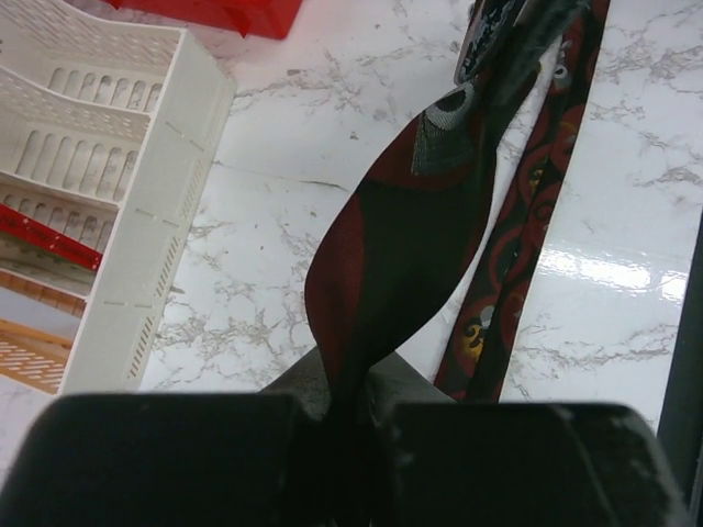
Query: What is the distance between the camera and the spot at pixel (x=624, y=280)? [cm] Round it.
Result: 34cm.
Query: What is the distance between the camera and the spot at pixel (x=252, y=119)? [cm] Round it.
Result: 44cm.
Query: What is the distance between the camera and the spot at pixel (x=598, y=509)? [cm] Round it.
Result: 3cm.
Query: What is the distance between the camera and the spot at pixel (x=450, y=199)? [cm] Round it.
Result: 9cm.
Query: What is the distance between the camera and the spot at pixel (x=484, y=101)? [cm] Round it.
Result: 10cm.
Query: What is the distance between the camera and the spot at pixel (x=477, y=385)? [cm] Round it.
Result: 35cm.
